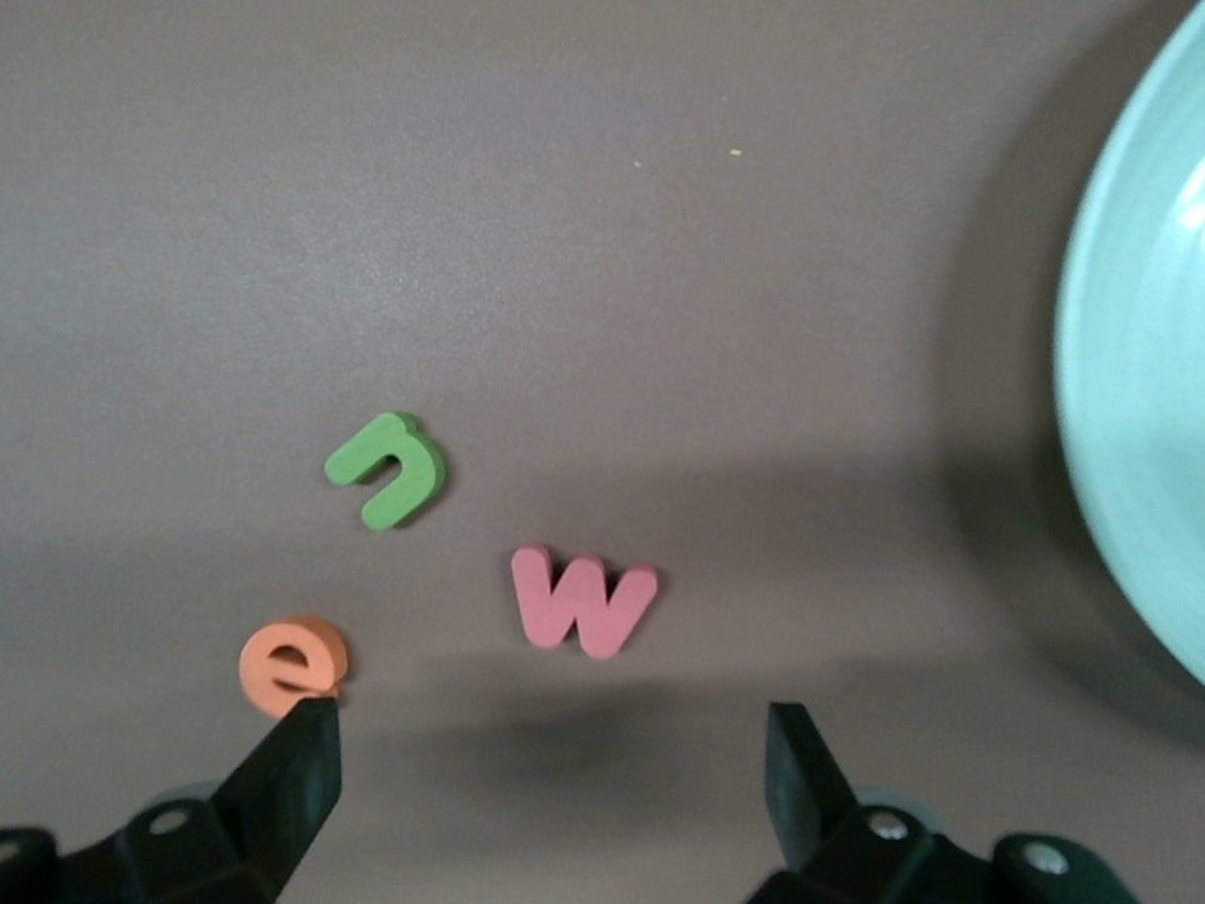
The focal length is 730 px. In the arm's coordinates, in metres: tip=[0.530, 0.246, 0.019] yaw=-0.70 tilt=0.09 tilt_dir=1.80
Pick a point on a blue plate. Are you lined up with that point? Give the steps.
Blue plate: at (1132, 296)
Where the gripper would land: (571, 678)
Error right in the image ~ 0.131 m
Error up in the image ~ 0.095 m
Image right, in the arm's axes = (cos(yaw), sin(yaw)) = (cos(-0.70), sin(-0.70)) = (0.765, -0.644)
Image up, in the arm's axes = (-sin(yaw), cos(yaw)) = (0.644, 0.765)
Move = error right * image right + error up * image up = 0.131 * (0.765, -0.644) + 0.095 * (0.644, 0.765) = (0.161, -0.012) m
New position = tip + move = (0.530, 0.246) + (0.161, -0.012) = (0.691, 0.234) m
Distance to move = sqrt(0.161**2 + (-0.012)**2) = 0.161 m
Lined up (within 0.02 m)? 0.161 >= 0.02, so no
